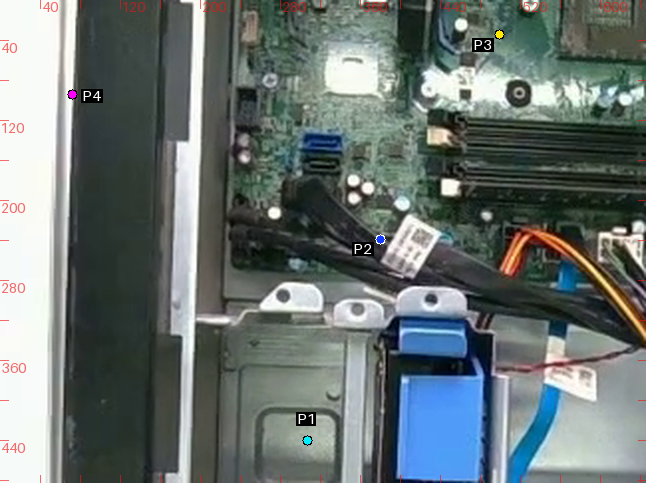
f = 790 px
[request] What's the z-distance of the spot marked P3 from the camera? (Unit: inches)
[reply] About 13.5 inches
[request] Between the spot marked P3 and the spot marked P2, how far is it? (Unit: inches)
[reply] About 4.9 inches
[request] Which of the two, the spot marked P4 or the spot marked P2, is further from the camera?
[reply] The spot marked P2
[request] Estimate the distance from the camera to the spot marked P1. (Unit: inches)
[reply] About 13.5 inches
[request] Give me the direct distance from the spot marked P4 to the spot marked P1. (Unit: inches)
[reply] About 8.0 inches
